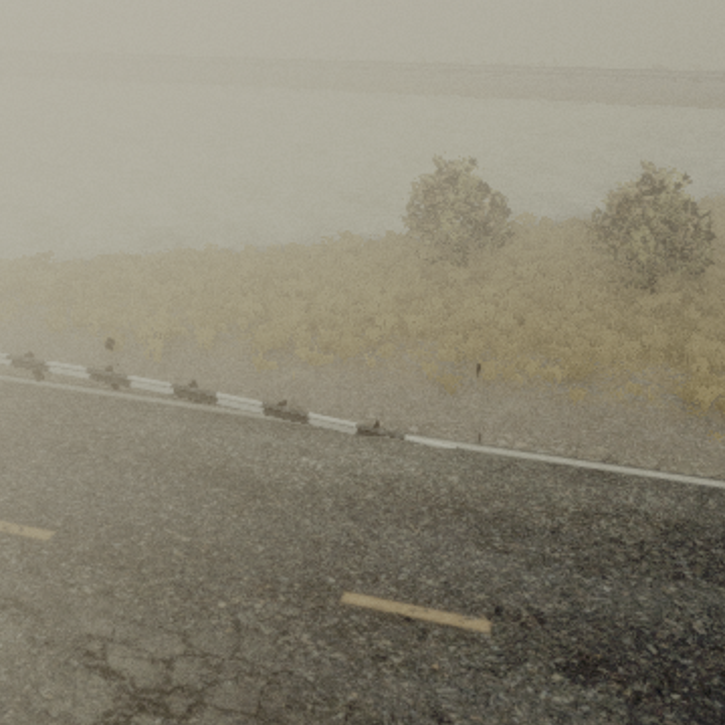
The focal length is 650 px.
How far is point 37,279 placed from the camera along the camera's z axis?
20.4 metres

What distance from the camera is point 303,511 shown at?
11498 mm

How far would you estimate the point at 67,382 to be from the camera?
16.1 meters

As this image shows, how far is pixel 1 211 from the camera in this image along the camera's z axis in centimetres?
2765

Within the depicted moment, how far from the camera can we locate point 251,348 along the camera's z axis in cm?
1642

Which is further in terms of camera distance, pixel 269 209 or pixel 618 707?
pixel 269 209

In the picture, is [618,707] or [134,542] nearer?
[618,707]

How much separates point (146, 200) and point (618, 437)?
2153 centimetres

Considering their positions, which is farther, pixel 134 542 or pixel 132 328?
pixel 132 328

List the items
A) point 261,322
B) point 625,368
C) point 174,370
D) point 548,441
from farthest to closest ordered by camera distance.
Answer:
1. point 261,322
2. point 174,370
3. point 625,368
4. point 548,441

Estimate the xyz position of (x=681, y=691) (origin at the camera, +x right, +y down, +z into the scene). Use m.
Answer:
(4.12, 4.24, 7.98)

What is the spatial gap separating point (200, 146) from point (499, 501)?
2754 centimetres

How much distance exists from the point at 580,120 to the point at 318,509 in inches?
1083

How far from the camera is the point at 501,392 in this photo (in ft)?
45.2

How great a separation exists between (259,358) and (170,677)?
7301mm

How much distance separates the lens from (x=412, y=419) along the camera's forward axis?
13.5 metres

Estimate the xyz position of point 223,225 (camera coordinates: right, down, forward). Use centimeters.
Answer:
(-479, -498, 2408)

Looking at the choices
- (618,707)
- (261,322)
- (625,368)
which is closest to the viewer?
(618,707)

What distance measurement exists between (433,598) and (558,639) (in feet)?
6.20

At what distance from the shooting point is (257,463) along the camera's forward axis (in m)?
12.7
